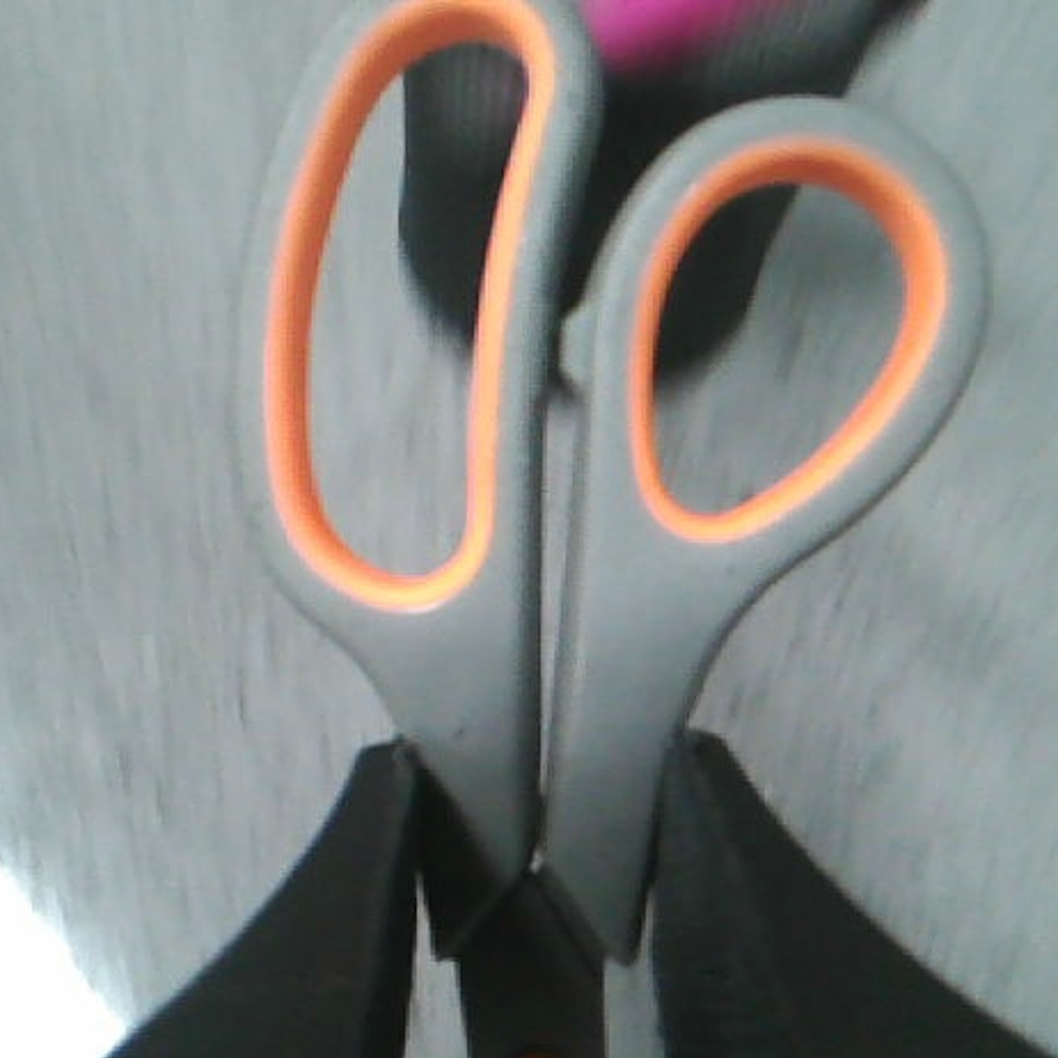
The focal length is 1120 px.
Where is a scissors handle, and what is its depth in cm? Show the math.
Position in the image: (447, 640)
Edge pixels: (243, 454), (540, 479)
Span in pixels = √((540 - 243)² + (479 - 454)²) = 298 px
Actual span ≈ 3.2 cm
Distance = focal length × actual span / span in pixels = 1120 × 3.2 / 298 = 12.0 cm
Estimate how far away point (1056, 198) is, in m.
0.286
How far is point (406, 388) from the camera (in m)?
0.245
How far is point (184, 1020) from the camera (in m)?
0.070
